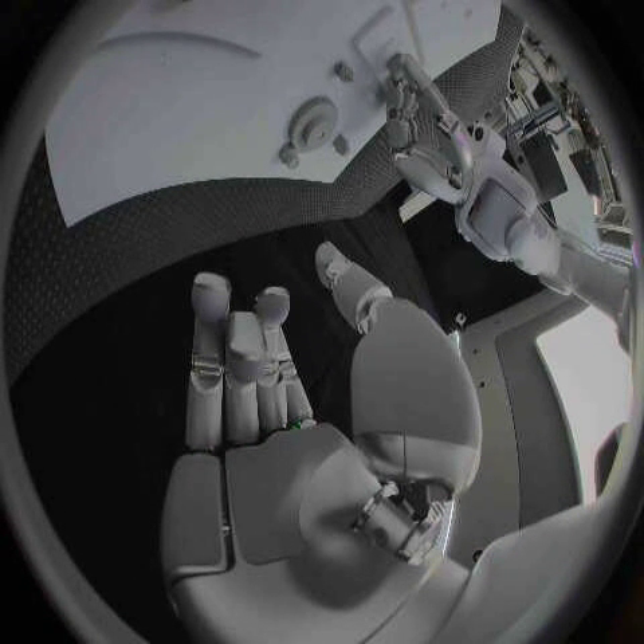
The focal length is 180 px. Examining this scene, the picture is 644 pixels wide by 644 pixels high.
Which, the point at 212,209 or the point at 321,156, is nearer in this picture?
the point at 212,209

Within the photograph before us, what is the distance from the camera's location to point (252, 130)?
128 mm

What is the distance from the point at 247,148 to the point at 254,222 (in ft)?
0.466

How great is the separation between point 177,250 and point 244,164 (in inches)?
5.12

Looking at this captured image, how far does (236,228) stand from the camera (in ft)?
0.854

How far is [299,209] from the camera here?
1.157ft

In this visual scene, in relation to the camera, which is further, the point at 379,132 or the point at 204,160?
the point at 379,132

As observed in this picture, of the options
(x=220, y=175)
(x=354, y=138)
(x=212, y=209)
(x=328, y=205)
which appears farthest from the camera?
(x=328, y=205)

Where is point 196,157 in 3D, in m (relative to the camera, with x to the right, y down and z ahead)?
(-0.106, -0.116, 0.112)

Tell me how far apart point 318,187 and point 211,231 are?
0.682 ft

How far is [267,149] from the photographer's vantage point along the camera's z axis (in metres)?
0.160

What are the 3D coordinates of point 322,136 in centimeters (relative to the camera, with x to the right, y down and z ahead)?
(0.6, -16.7, 16.3)

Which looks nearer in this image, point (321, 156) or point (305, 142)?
point (305, 142)

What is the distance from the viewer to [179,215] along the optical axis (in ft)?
0.499

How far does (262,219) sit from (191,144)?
0.195 meters

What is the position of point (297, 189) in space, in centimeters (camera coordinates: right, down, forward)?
(-3.4, -18.0, 27.6)

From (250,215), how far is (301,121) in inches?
5.90

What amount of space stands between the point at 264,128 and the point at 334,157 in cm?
15.3

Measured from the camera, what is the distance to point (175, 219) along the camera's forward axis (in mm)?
151

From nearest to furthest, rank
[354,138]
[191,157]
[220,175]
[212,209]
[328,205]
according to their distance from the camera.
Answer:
[191,157] < [220,175] < [212,209] < [354,138] < [328,205]

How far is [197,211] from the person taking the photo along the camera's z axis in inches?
6.68

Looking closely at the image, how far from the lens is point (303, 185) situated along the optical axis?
27.8 cm

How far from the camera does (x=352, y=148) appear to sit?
246mm
